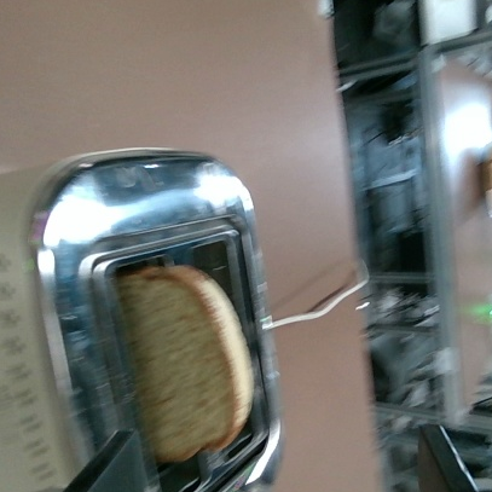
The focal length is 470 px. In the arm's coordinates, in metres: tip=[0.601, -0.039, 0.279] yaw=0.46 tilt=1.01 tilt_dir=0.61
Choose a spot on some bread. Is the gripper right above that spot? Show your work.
Bread: pixel (190, 354)
Where the gripper would land: (102, 395)
Gap right in the picture ≈ 0.037 m
Gap up in the picture ≈ 0.015 m
Picture right, in the arm's axes = (cos(yaw), sin(yaw)) = (cos(0.46), sin(0.46)) = (0.896, 0.444)
Picture up, in the arm's axes = (-sin(yaw), cos(yaw)) = (-0.444, 0.896)
Move = gap right × picture right + gap up × picture up = 0.037 × (0.896, 0.444) + 0.015 × (-0.444, 0.896) = (0.026, 0.030) m
Goal = tip + move = (0.601, -0.039) + (0.026, 0.030) = (0.627, -0.009) m
Length of the move = √(0.026² + 0.030²) = 0.040 m
Lined up (within 0.02 m)? 0.040 ≥ 0.02, so no
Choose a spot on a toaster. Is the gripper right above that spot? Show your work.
Toaster: pixel (28, 383)
Where the gripper would land: (102, 395)
Gap right in the picture ≈ -0.020 m
Gap up in the picture ≈ 0.007 m
Picture right, in the arm's axes = (cos(yaw), sin(yaw)) = (cos(0.46), sin(0.46)) = (0.896, 0.444)
Picture up, in the arm's axes = (-sin(yaw), cos(yaw)) = (-0.444, 0.896)
Move = gap right × picture right + gap up × picture up = -0.020 × (0.896, 0.444) + 0.007 × (-0.444, 0.896) = (-0.021, -0.003) m
Goal = tip + move = (0.601, -0.039) + (-0.021, -0.003) = (0.580, -0.042) m
Length of the move = √((-0.021)² + (-0.003)²) = 0.021 m
Lined up (within 0.02 m)? 0.021 ≥ 0.02, so no
